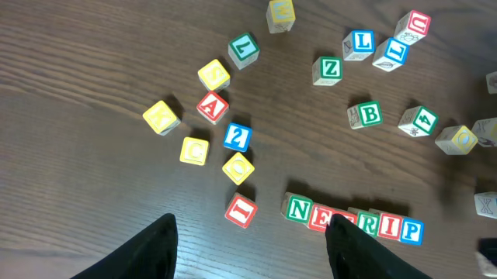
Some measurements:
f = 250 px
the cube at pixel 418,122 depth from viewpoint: 33.4cm
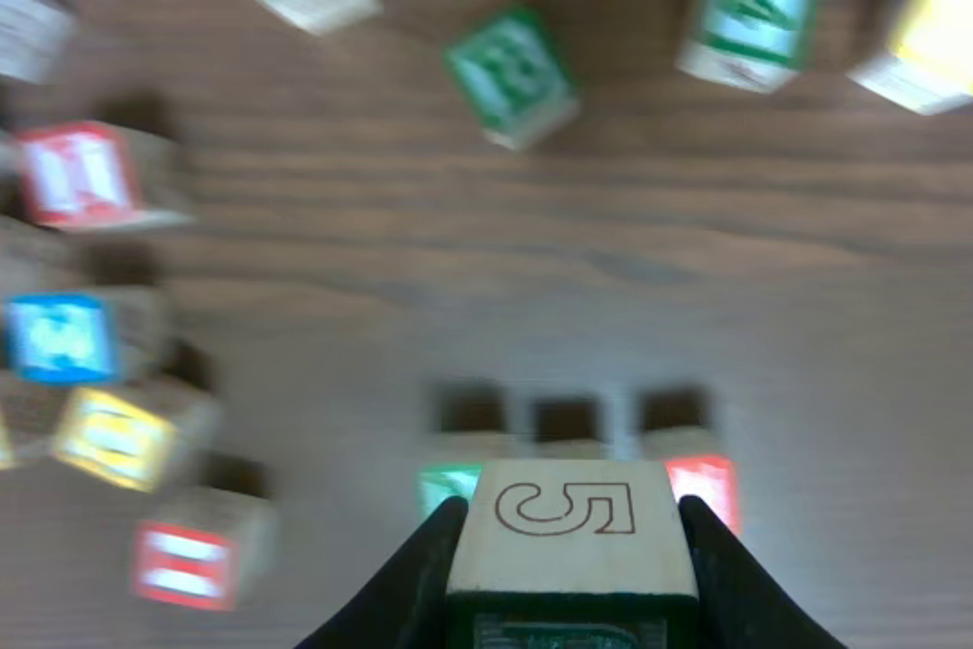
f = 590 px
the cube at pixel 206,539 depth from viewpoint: 20.9cm
